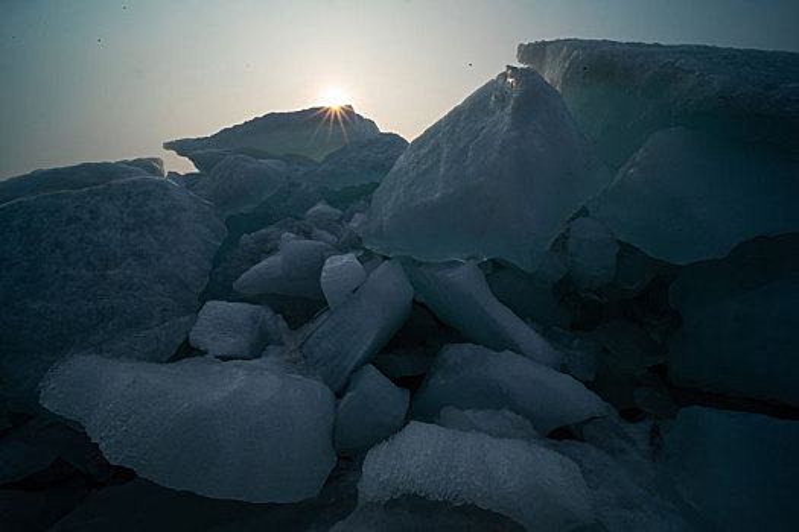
### What distance separates the white ice chunk located at x=203, y=423 from the camera?
A: 3.2 feet
B: 2.1 feet
A

### What distance is the spot at pixel x=343, y=435 from the camera at?
A: 6.4 feet
B: 1.3 feet
C: 3.8 feet
D: 2.2 feet
C

### Less than 2 feet between the lens and the spot at pixel x=729, y=362?
A: Yes
B: No
B

